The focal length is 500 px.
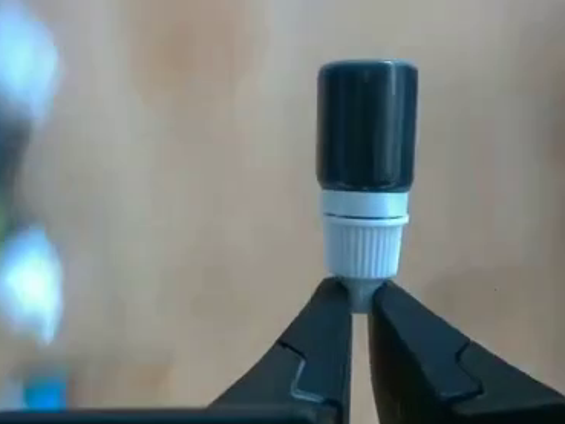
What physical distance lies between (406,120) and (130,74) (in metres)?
0.11

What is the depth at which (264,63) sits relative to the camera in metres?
0.17

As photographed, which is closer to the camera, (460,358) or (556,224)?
(460,358)

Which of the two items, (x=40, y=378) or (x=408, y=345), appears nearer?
(x=408, y=345)

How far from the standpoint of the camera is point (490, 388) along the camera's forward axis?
60 millimetres

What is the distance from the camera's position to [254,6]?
169 mm

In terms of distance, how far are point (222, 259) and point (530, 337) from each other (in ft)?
0.35

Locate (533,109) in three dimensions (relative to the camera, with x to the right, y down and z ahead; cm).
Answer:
(8.6, -3.5, 16.3)

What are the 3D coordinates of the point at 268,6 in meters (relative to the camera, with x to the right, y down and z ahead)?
(-0.004, -0.069, 0.169)

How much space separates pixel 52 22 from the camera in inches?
6.82

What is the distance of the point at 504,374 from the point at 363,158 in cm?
4.4

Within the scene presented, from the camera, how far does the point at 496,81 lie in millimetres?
164

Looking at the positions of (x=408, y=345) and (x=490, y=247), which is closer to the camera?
(x=408, y=345)

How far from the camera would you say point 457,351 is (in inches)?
2.75

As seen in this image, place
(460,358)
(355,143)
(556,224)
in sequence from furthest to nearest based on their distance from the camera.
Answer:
(556,224), (355,143), (460,358)

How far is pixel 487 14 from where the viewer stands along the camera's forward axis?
16.4 cm

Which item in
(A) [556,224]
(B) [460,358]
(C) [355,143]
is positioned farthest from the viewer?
(A) [556,224]

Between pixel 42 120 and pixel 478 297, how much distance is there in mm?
159

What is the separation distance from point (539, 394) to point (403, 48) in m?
0.13

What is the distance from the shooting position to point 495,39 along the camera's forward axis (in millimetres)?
164

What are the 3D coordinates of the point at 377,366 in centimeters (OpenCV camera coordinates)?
(1.8, 2.8, 8.9)

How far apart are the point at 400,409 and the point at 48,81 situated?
0.15 m

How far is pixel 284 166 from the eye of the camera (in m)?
0.17
